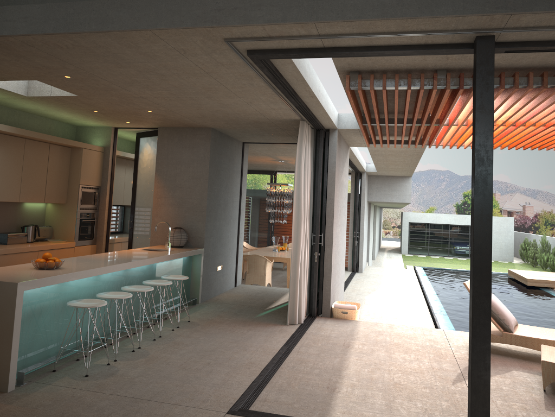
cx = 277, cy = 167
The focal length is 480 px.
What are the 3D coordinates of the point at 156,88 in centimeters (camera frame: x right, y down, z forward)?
(-141, -93, 559)

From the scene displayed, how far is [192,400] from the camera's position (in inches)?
158

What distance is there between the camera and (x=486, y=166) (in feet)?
11.1

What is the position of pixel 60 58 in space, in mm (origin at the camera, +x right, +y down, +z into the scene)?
(-2063, -1042, 4552)

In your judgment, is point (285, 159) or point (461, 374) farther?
point (285, 159)

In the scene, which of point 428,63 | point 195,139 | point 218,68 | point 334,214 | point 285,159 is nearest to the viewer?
point 428,63

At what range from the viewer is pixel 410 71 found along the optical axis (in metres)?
4.43

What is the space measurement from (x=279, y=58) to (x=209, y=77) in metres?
1.13

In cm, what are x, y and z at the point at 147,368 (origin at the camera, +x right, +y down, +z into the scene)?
(-129, 198, 473)

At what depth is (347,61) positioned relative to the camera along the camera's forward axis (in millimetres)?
4213

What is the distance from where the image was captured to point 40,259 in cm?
485

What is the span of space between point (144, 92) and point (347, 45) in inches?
116

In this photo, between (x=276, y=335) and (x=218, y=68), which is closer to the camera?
(x=218, y=68)

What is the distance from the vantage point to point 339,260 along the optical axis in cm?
860

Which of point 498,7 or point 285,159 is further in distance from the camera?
point 285,159

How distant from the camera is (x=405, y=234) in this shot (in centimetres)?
3169

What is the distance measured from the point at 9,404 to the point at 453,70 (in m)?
4.63

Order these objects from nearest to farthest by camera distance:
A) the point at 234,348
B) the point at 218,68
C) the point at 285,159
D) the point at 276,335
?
the point at 218,68 → the point at 234,348 → the point at 276,335 → the point at 285,159

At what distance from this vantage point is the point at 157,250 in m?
7.58

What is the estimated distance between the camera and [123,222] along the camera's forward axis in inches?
421

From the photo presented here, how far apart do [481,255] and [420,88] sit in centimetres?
165

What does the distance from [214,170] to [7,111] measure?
131 inches

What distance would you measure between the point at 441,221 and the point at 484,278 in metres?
29.5
